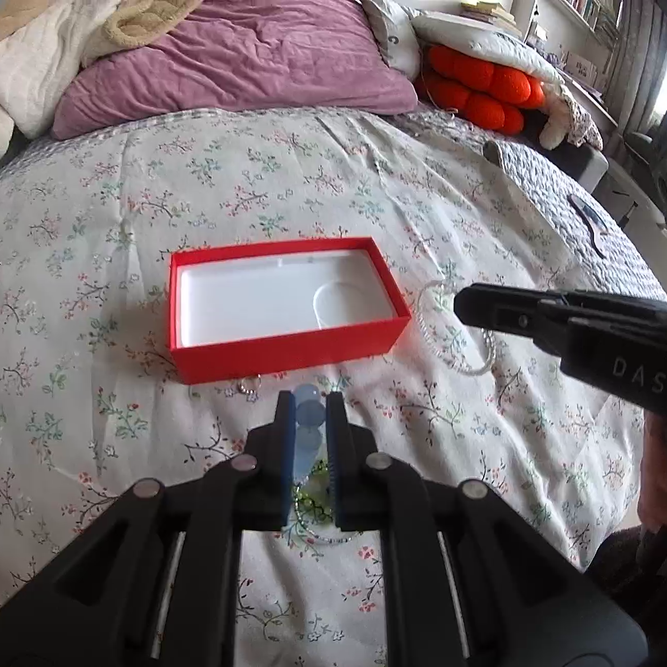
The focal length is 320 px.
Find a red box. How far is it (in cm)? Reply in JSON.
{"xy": [237, 357], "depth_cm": 22.0}
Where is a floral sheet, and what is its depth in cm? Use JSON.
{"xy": [49, 397], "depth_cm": 20.0}
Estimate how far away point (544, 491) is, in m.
0.202
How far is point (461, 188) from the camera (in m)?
0.448
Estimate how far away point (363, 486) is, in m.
0.074
